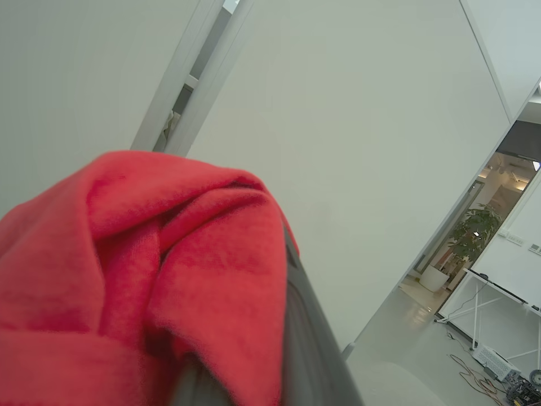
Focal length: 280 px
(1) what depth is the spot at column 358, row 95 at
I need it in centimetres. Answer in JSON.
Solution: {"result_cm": 61.0}
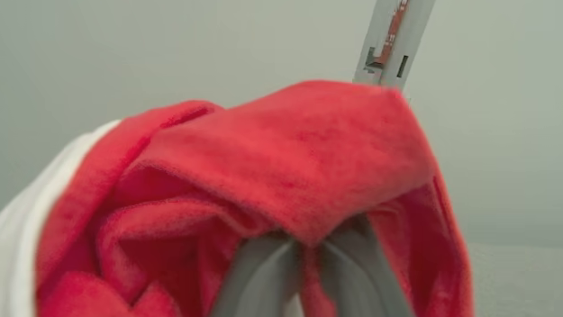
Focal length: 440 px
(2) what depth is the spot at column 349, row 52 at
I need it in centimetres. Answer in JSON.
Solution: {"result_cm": 64.8}
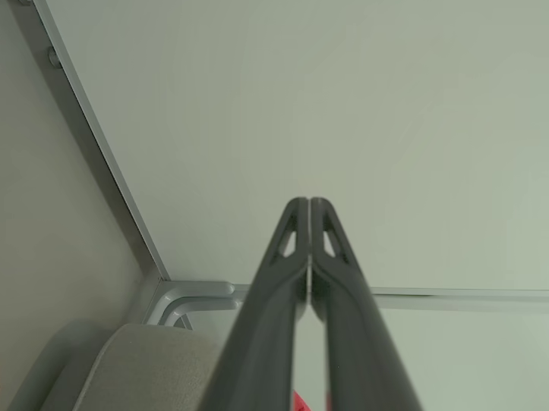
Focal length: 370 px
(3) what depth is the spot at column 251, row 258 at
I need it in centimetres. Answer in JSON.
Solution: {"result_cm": 84.6}
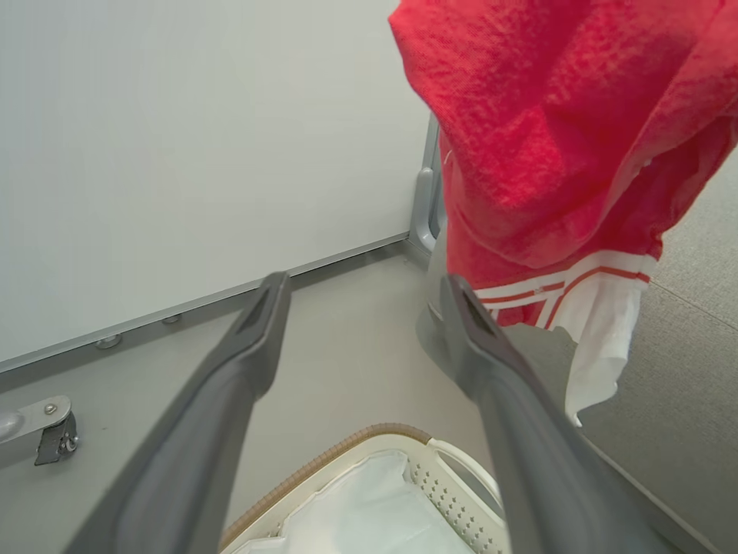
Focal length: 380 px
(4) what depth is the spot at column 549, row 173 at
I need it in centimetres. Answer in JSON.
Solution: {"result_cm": 14.5}
